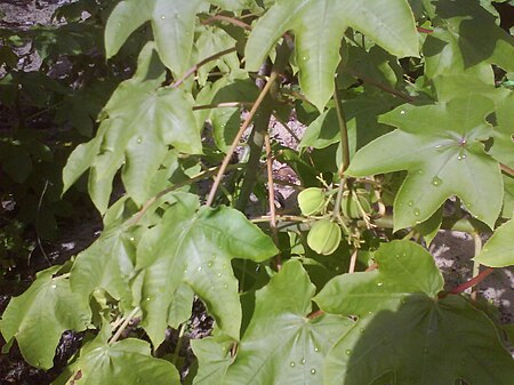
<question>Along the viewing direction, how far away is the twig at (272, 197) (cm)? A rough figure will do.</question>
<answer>Depth: 79cm.</answer>
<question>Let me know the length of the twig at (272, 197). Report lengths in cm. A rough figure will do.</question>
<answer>That's around 12cm.</answer>
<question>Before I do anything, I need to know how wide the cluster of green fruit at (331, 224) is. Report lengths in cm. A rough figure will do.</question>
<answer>It's about 6cm across.</answer>
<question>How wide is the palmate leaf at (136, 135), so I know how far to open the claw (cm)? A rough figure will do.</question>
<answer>Probably around 11cm.</answer>
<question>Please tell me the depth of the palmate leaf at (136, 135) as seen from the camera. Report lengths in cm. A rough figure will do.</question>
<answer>Close to 74cm.</answer>
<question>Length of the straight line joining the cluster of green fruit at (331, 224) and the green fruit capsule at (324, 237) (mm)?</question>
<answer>Approximately 12mm.</answer>
